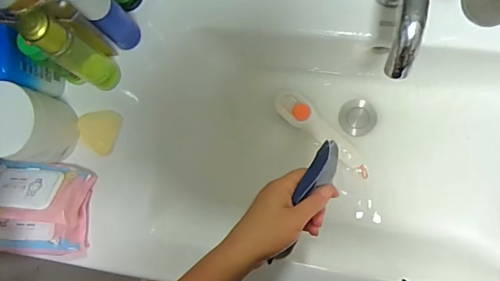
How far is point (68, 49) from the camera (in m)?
0.45
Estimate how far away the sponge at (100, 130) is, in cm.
54.6
